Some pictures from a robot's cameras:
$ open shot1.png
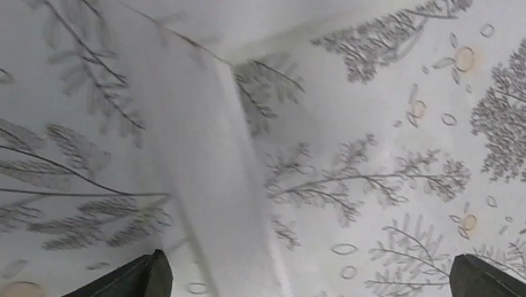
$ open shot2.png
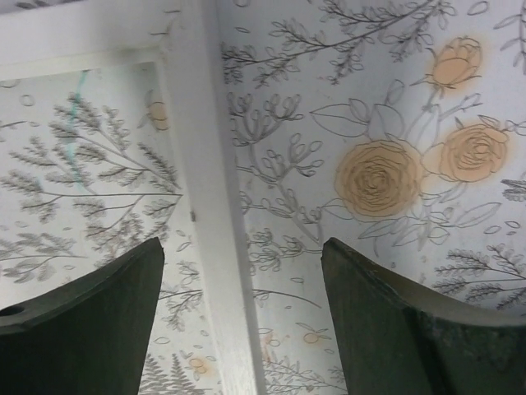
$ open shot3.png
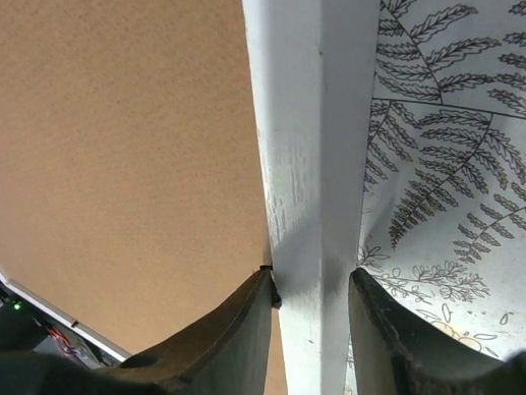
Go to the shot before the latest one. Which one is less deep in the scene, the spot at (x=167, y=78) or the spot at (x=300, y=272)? spot at (x=167, y=78)
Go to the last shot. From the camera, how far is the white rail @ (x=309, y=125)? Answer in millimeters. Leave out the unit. 100
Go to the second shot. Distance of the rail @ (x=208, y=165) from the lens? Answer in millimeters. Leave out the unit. 163
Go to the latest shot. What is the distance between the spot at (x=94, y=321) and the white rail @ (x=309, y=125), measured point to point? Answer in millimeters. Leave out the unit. 310
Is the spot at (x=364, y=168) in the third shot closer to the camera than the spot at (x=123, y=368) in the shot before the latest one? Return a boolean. False
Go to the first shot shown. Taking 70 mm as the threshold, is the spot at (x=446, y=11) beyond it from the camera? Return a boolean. True
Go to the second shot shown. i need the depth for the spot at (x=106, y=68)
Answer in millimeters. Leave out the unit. 161
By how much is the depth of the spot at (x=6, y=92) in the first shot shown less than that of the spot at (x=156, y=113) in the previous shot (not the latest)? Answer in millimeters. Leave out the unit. 41
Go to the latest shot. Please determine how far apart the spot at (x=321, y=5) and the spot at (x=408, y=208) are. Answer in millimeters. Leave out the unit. 65
